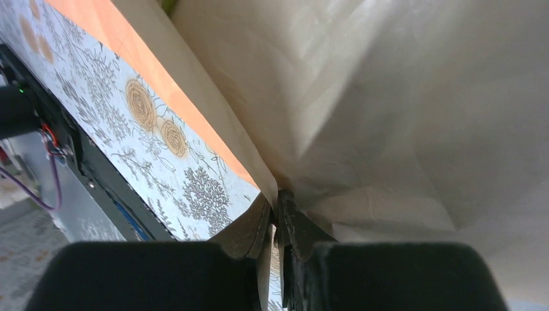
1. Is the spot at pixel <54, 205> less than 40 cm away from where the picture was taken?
No.
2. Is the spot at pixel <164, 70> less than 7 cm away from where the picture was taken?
No.
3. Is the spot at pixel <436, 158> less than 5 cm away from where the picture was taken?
No.
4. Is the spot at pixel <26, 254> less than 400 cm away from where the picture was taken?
Yes.
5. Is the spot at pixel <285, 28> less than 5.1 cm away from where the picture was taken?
No.
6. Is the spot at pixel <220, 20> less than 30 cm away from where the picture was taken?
Yes.
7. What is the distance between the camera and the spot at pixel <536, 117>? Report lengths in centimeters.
7.7
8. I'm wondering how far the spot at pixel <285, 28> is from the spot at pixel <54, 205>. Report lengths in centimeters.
75.7
